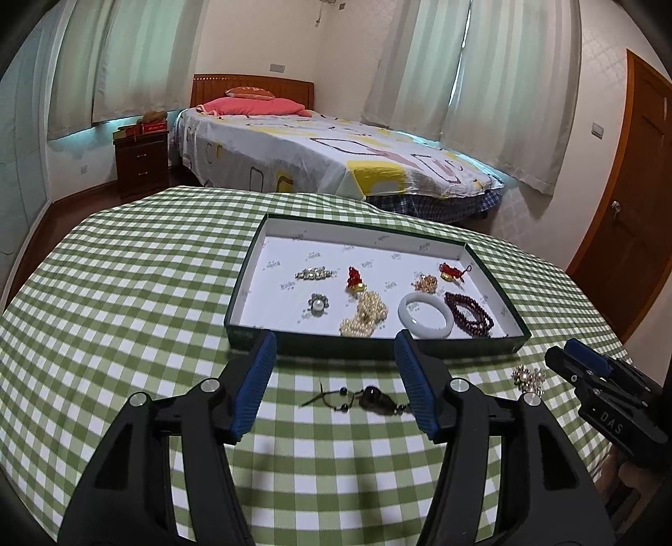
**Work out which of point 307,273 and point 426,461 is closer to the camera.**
Point 426,461

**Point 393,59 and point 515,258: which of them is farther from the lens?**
Point 393,59

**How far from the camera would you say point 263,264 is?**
Roughly 31.3 cm

